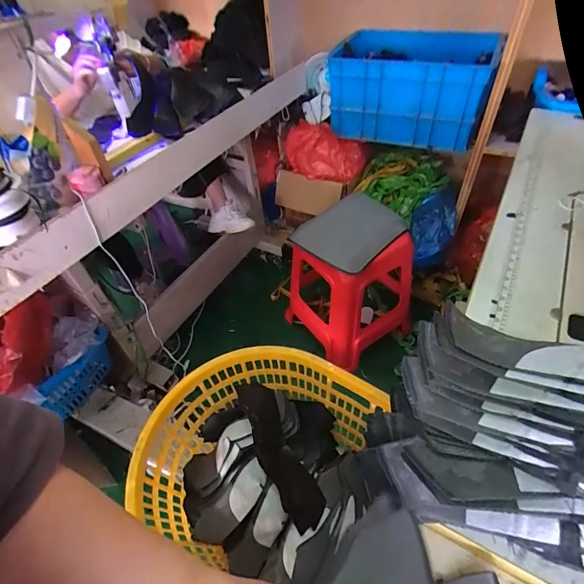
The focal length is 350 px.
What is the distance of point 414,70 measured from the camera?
1.035 m

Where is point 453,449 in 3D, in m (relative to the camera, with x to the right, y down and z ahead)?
(0.164, 0.160, 0.360)

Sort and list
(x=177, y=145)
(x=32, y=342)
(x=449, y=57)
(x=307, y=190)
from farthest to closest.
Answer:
(x=307, y=190)
(x=449, y=57)
(x=177, y=145)
(x=32, y=342)

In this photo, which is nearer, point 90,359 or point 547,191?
point 547,191

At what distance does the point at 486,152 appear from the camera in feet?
3.866

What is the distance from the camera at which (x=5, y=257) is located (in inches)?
27.92

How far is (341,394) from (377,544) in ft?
1.551

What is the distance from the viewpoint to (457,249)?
5.038 feet

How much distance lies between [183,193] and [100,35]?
1258 millimetres

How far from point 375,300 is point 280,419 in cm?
94.4

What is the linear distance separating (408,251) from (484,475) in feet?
2.944

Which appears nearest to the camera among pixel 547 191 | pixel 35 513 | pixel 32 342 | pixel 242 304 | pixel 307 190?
pixel 35 513

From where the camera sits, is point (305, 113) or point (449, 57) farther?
point (305, 113)

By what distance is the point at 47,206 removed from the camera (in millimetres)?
862

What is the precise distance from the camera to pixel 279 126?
1.476 meters

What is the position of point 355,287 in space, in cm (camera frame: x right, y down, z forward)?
(20.6, -1.5, 115.3)

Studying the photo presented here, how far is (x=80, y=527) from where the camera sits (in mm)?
293

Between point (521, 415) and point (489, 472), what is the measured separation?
0.067 m

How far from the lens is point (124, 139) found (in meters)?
1.256

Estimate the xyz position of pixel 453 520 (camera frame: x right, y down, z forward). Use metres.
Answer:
(0.159, 0.226, 0.349)

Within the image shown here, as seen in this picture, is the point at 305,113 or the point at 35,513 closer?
the point at 35,513

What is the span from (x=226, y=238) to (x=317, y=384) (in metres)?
0.922

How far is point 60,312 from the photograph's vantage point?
1155 millimetres
